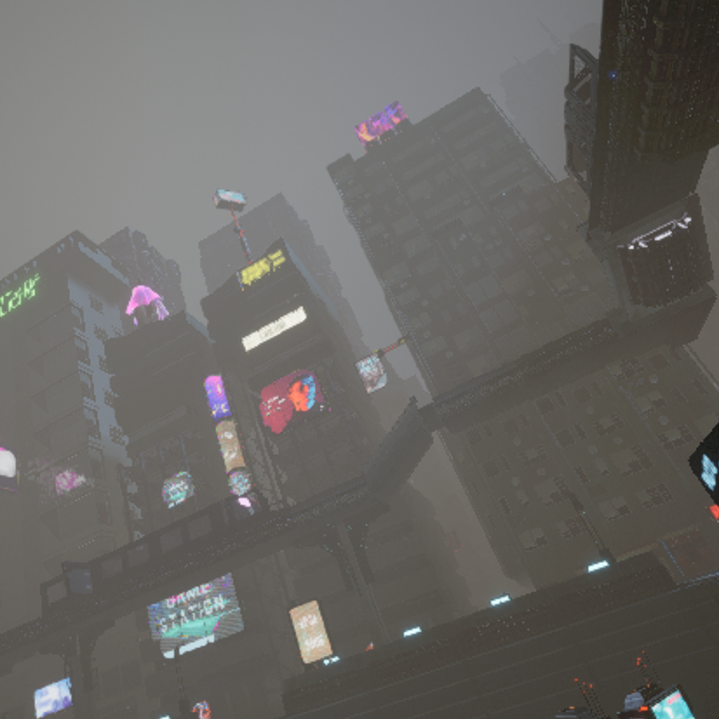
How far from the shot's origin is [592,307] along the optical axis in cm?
4910

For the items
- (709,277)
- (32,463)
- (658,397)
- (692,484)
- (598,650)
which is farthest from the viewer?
(32,463)

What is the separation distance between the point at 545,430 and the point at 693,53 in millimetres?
29163

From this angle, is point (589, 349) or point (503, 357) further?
point (503, 357)

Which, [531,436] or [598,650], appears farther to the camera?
[531,436]

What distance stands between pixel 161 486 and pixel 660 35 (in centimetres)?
5356

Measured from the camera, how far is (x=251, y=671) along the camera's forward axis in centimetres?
4728

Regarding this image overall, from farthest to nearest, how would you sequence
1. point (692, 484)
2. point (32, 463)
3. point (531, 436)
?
1. point (32, 463)
2. point (531, 436)
3. point (692, 484)

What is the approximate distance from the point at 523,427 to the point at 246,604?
28727mm

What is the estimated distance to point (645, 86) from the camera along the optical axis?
24.5m

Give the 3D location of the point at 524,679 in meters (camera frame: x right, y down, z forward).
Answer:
(8.91, 17.78, 31.66)

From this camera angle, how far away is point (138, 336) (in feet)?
213

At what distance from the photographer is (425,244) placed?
58247 millimetres

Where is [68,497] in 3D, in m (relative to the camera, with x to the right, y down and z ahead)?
(-36.43, 17.16, 64.45)

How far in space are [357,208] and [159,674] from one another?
50204 millimetres

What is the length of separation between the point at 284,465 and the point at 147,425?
18764 mm

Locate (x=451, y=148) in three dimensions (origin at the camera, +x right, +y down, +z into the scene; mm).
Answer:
(9137, -22041, 61668)

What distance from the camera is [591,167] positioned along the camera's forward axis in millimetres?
29553

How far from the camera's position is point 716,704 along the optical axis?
29.2 meters

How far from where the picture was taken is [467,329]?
53.2 m

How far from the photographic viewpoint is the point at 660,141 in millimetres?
26385

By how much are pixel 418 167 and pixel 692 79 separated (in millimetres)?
40532

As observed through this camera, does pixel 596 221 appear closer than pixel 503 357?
Yes
